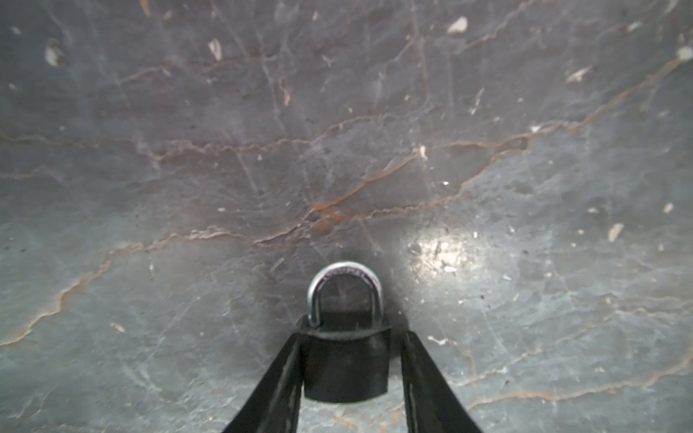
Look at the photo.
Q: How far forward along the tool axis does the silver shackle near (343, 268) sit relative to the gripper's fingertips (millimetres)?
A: 7 mm.
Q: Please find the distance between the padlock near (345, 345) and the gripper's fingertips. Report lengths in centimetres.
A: 1.5 cm.
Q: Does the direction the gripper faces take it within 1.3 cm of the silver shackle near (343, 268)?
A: No.
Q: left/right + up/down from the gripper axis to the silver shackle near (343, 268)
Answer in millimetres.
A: Left 2 mm, up 31 mm.
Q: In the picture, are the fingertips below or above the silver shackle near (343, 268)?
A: Below.
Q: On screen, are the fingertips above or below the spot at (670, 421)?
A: Above.
